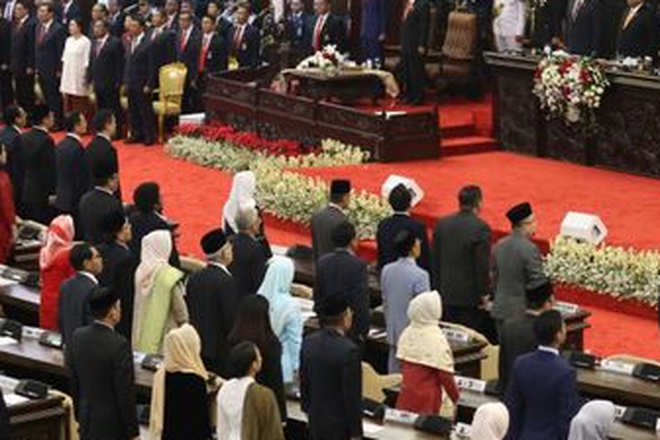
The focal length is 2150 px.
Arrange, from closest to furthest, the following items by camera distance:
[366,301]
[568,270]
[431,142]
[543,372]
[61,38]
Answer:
[543,372]
[366,301]
[568,270]
[431,142]
[61,38]

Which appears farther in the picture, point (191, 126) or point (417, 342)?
point (191, 126)

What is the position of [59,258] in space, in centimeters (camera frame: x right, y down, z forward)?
(-152, 22, 1218)

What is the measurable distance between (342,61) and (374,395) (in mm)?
9936

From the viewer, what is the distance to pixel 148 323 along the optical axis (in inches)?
438

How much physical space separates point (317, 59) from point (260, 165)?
202 centimetres

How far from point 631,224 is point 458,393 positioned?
5.81 meters

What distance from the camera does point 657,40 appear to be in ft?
61.3

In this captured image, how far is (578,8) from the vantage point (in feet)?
62.2

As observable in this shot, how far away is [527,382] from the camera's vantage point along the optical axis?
895 cm

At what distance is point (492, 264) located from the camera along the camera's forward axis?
13.1 metres

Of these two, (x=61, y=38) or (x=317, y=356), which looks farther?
(x=61, y=38)

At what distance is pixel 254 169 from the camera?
18581mm

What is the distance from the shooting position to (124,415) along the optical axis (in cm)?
969

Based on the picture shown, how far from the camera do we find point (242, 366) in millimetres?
8540

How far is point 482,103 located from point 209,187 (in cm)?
381

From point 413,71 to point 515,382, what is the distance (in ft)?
39.9

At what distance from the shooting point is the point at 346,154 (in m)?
18.8

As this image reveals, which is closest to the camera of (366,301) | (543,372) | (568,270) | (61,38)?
(543,372)

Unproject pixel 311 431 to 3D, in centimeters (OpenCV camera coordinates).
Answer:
(-8, 95, 968)

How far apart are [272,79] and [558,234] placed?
20.1 feet

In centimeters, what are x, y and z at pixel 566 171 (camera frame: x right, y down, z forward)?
(201, -41, 1820)

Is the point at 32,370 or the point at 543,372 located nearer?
the point at 543,372
